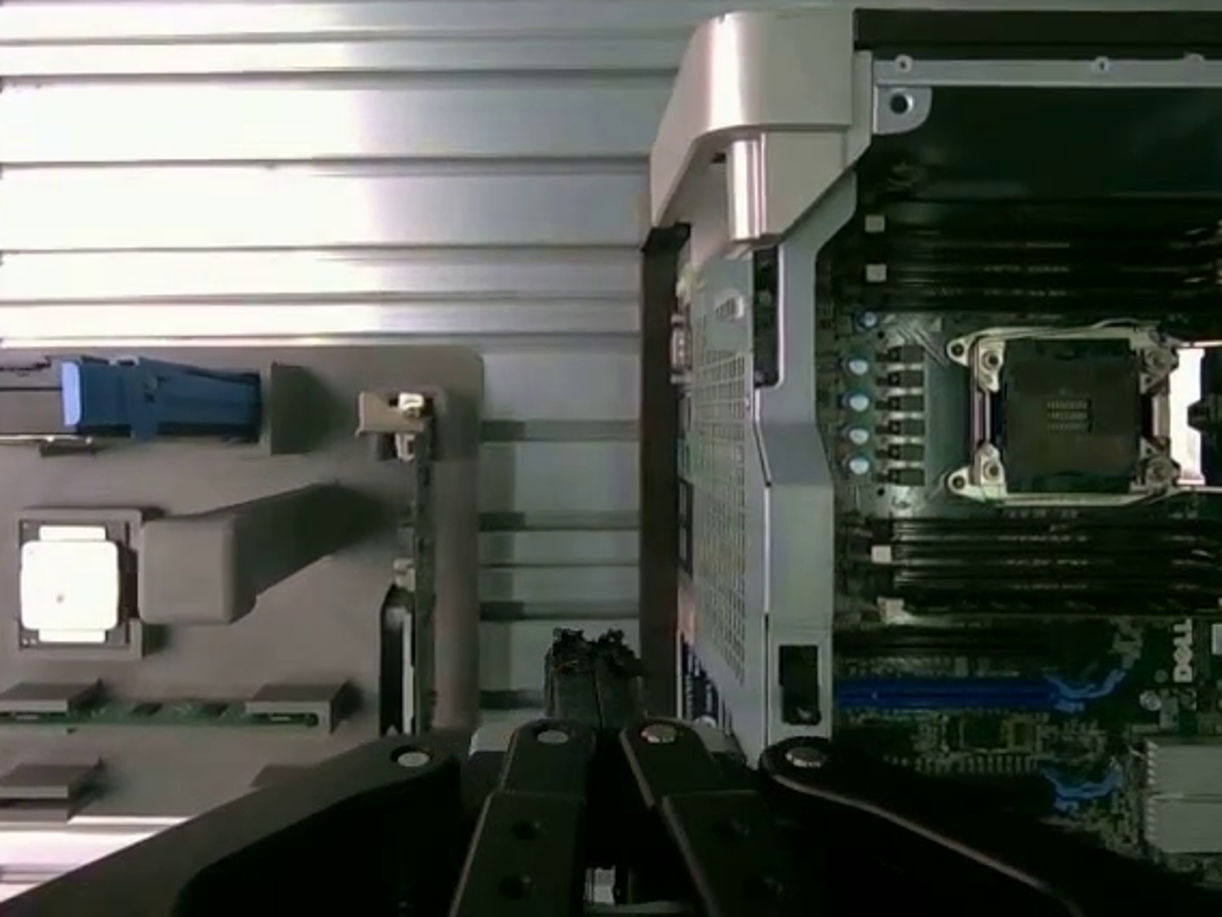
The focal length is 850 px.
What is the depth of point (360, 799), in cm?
9.1
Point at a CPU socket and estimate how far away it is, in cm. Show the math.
Position in the image: (1072, 401)
Edges: (973, 415), (1167, 415)
Apparent span = 1167 - 973 = 194 px
Physical span: about 8.0 cm
Distance = focal length * physical span / apparent span = 850 * 8.0 / 194 = 35.1 cm
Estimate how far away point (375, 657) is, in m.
0.374
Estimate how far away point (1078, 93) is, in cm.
21.7
